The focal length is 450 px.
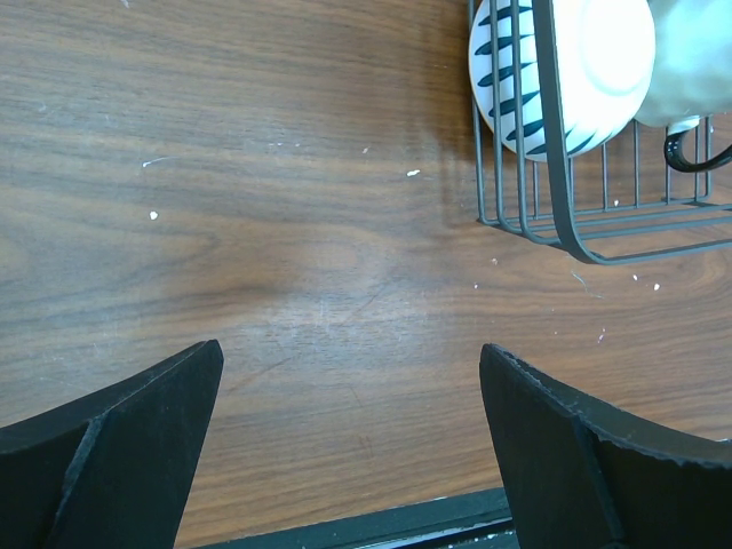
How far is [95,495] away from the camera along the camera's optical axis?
0.08 metres

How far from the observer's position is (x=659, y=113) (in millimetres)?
282

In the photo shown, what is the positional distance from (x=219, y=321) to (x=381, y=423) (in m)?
0.12

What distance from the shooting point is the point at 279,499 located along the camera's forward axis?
27.6 cm

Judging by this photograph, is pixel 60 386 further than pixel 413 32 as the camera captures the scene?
No

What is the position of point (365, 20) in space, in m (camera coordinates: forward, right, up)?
(0.255, -0.005, 0.149)

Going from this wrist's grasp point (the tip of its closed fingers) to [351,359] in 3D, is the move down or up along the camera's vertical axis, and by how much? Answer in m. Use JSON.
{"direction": "down", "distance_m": 0.027}

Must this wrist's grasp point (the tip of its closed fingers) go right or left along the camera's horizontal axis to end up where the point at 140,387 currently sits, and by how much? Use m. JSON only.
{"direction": "left", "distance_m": 0.045}

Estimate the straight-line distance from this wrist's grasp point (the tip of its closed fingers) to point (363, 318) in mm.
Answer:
131

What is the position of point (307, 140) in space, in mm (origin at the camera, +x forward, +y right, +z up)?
(252, -38, 78)

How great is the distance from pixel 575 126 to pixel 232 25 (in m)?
0.19

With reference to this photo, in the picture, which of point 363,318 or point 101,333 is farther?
point 363,318

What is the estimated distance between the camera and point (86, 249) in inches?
8.73

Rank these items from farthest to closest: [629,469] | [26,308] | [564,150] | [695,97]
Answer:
[695,97]
[26,308]
[564,150]
[629,469]

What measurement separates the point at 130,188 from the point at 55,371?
0.10 m

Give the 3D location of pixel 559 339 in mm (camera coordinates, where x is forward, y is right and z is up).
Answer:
(338, 142, -46)

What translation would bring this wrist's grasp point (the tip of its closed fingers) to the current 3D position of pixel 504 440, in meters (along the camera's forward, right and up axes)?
(-0.029, 0.044, -0.019)

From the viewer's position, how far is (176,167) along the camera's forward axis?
0.759 feet

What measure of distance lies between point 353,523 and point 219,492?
9.4 cm

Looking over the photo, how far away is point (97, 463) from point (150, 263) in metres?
0.17

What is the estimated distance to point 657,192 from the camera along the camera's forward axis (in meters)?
0.35

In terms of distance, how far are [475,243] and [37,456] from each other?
0.876 ft

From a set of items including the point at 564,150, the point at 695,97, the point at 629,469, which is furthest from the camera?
the point at 695,97

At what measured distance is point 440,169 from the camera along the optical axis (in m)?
0.28

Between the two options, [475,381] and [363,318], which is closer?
[363,318]

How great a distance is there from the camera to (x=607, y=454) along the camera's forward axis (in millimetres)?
69

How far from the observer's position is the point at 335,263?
0.880ft
